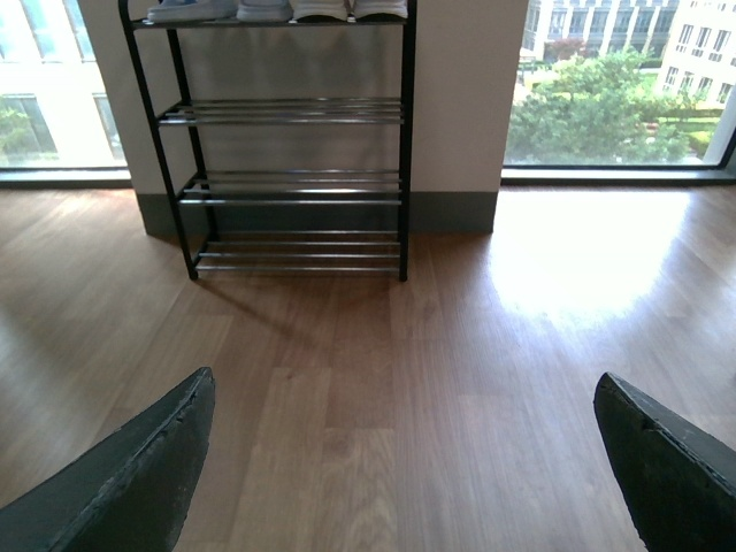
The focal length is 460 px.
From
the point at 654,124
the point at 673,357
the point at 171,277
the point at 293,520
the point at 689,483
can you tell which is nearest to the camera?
the point at 689,483

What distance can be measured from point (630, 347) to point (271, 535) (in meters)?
0.707

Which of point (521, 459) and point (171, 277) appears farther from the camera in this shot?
point (171, 277)

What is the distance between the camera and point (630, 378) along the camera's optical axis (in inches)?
31.14

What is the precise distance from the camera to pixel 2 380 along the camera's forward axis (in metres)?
0.804

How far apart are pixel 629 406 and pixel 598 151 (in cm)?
156.0

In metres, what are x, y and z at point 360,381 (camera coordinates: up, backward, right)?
(-0.175, -0.800, -0.013)

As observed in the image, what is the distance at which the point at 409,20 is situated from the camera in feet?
2.454

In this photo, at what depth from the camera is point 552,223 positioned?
1287 millimetres

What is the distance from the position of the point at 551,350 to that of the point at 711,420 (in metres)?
0.260

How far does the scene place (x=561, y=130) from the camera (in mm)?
1400

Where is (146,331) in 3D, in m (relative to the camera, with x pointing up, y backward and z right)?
(-0.102, -0.912, -0.443)

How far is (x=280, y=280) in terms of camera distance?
41.76 inches

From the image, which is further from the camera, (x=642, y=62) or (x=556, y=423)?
(x=642, y=62)

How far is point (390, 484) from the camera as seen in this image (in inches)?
25.20

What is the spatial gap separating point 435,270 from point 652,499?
1.018m

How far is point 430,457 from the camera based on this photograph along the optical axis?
67.5 centimetres
